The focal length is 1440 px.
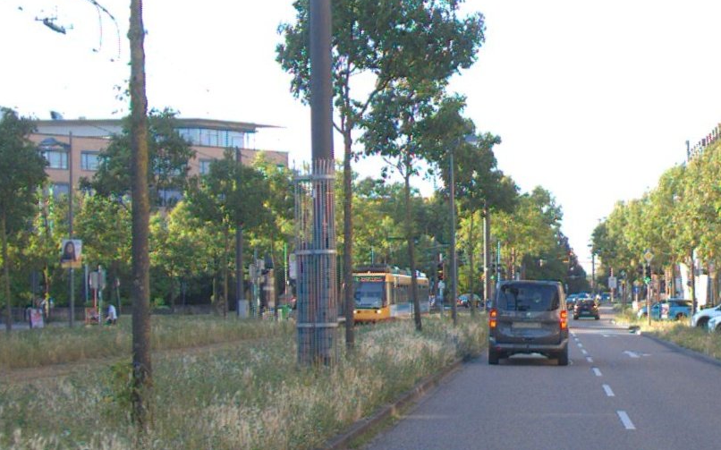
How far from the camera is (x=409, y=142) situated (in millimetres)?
38305

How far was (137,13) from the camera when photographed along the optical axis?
12481 mm

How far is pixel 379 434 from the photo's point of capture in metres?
16.2

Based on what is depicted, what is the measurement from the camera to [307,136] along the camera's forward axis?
1912cm

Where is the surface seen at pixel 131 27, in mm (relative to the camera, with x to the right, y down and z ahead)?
(-1876, -1559, 12455)

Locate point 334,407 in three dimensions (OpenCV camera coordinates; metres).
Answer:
(-0.27, 1.77, 14.82)

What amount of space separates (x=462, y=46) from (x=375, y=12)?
154 centimetres

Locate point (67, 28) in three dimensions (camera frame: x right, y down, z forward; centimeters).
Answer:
(-442, -284, 2299)

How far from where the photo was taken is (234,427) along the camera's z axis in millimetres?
11814

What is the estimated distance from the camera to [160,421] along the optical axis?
32.3ft

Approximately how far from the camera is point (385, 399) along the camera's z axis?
62.5 ft

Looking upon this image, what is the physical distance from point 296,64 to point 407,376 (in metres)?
5.57

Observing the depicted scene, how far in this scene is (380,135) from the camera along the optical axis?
3901cm

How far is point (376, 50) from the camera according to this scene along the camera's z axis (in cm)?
2656

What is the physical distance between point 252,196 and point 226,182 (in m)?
1.62

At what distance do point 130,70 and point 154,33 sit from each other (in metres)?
0.35

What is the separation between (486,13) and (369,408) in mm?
9940
